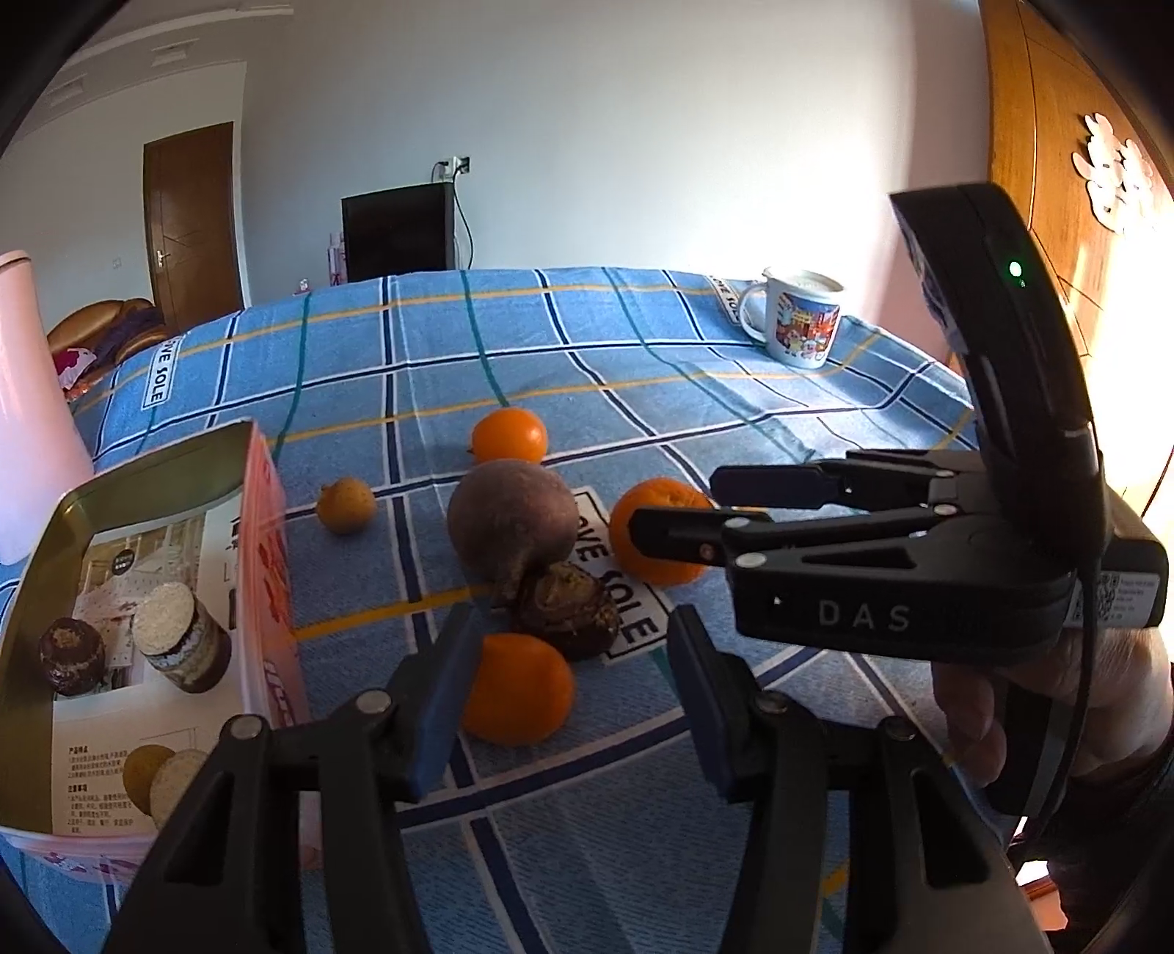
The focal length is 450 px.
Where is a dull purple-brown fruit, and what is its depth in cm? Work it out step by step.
Position in the image: (511, 511)
Endpoints: (460, 559), (563, 483)
Size in the image = sqrt((563 - 460)**2 + (559 - 483)**2) = 128 px
Physical size ~ 4.7 cm
Depth = focal length * physical size / size in the image = 450 * 4.7 / 128 = 16.5 cm
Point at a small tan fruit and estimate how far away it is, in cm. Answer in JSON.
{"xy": [344, 508], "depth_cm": 18.1}
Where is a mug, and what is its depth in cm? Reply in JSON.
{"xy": [800, 319], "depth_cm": 39.6}
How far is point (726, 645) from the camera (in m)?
0.159
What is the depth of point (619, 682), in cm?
14.5
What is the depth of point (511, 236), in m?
1.400
